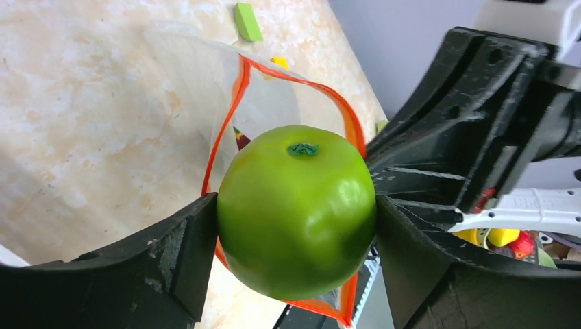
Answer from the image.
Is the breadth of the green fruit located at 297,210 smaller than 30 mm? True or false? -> False.
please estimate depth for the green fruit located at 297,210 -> Around 0.108 m.
